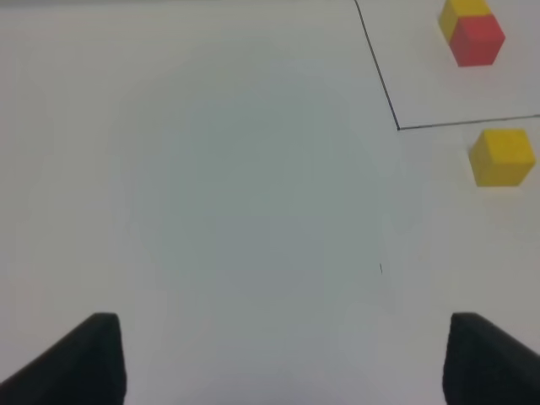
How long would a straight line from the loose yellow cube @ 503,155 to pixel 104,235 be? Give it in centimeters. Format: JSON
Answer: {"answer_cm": 30.7}
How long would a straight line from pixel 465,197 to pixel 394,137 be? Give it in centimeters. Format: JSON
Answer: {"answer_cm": 7.9}
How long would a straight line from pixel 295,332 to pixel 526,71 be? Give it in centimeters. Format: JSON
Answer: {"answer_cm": 34.6}
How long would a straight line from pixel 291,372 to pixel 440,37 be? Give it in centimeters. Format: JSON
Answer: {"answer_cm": 37.8}
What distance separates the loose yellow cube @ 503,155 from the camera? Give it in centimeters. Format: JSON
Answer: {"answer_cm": 39.1}
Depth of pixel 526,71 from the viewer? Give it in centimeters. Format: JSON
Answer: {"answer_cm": 49.4}
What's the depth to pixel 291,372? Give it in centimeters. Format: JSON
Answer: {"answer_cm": 32.3}
